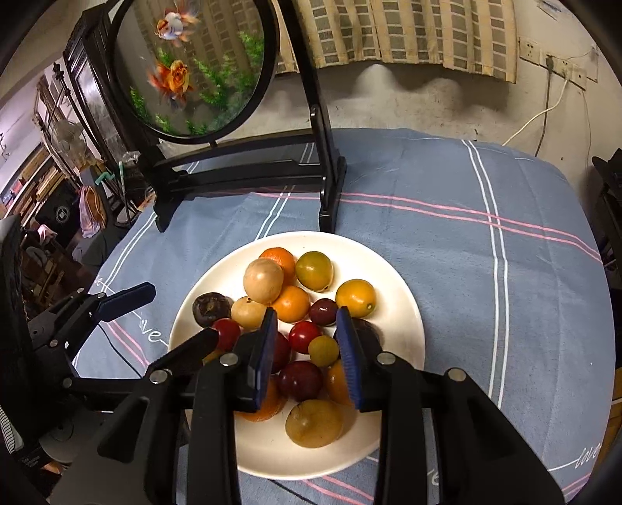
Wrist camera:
Hey, quick question: would the larger tan fruit at (x=262, y=276) be narrow enough for the gripper if the fingers open to 6 centimetres? Reply YES or NO. -> YES
Answer farther or closer: relative to the camera, which way must the black stand at (x=173, y=186) move to reach the white plate at (x=266, y=453)? -> Closer
In the camera's frame, what displacement brings the larger tan fruit at (x=262, y=276) to where the white plate at (x=266, y=453) is? Give left/right, up/down and forward/back. -> Right 0.5 centimetres / down 15.5 centimetres / back 5.9 centimetres
With respect to the picture, does the black stand at (x=173, y=186) head down or up to reach the white plate at (x=266, y=453)? -> Down
